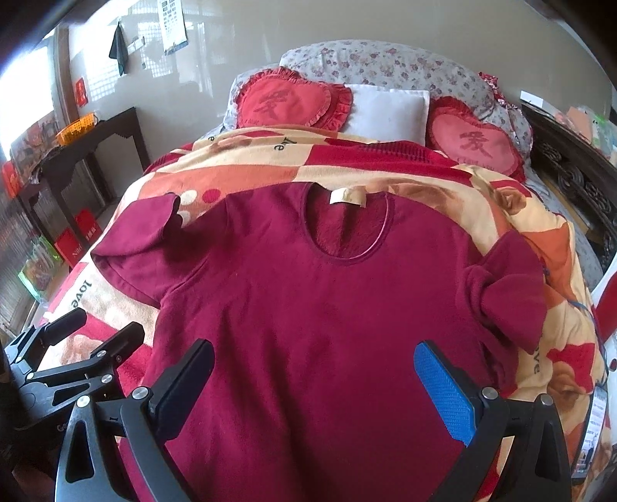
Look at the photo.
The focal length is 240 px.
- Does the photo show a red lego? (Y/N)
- N
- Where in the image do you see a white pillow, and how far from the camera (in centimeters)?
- column 390, row 112, 60.5 cm
